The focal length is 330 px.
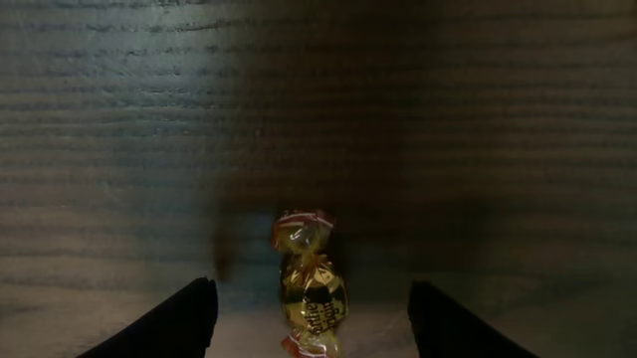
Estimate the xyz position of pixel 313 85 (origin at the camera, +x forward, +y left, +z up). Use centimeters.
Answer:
(8.0, 0.1, 2.4)

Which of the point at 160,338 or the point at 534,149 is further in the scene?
the point at 534,149

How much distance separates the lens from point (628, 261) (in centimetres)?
10.7

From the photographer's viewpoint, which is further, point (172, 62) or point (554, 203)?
point (554, 203)

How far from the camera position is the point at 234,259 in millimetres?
99

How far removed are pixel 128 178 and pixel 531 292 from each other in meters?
0.132

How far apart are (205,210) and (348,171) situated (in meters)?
0.042

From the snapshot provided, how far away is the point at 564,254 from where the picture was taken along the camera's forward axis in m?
0.104

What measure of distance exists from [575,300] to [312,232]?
9.8 centimetres

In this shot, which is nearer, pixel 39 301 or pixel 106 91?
pixel 106 91

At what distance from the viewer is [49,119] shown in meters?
0.080

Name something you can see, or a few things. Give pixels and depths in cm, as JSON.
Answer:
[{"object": "gold-wrapped candy", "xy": [312, 288], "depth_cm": 9.3}]

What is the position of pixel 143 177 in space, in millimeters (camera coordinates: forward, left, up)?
(87, 47, 1)

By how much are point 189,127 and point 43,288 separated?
7.2 cm

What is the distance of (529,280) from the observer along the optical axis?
0.108m

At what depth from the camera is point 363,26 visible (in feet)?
0.247

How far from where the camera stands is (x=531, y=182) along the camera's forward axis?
0.307 ft

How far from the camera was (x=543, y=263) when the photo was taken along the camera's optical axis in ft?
0.346
